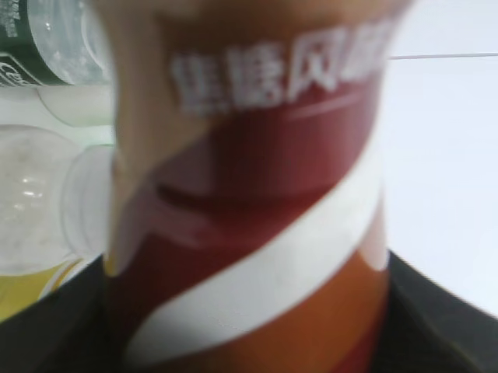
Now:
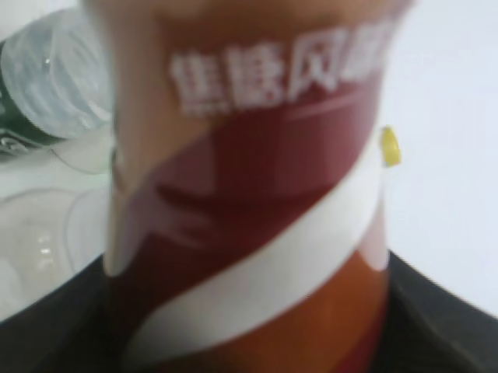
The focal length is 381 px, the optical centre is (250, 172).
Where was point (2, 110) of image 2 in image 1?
[15, 34]
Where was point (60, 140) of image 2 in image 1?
[58, 82]
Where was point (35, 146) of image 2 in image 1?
[32, 80]
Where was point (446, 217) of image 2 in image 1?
hidden
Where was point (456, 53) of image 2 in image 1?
[442, 124]
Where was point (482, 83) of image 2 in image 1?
[456, 159]
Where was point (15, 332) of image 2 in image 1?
on the gripper
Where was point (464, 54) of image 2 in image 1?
[448, 128]
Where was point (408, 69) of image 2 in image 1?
[397, 125]
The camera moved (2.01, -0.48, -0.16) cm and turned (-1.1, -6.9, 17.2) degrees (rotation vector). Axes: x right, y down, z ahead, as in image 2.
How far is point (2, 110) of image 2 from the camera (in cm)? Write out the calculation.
In image 1: (15, 34)
Lens distortion: small
With the camera's turn undone = (15, 34) rotated by (1.1, 6.9, -17.2) degrees = (44, 100)
Parallax in x = 44 - 2 = 42 px
Pixels from centre = 44 - 250 = -206 px
Depth = (focal length * move right - pixels from centre * move ahead) / parallax = (381 * 2.01 - (-206) * (-0.16)) / 42 = (765.81 - 32.96) / 42 = 732.85 / 42 = 17.4 cm
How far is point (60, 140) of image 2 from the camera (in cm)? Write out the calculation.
In image 1: (58, 82)
Lens distortion: small
With the camera's turn undone = (58, 82) rotated by (1.1, 6.9, -17.2) degrees = (94, 131)
Parallax in x = 94 - 60 = 34 px
Pixels from centre = 94 - 250 = -156 px
Depth = (focal length * move right - pixels from centre * move ahead) / parallax = (381 * 2.01 - (-156) * (-0.16)) / 34 = (765.81 - 24.96) / 34 = 740.85 / 34 = 21.8 cm
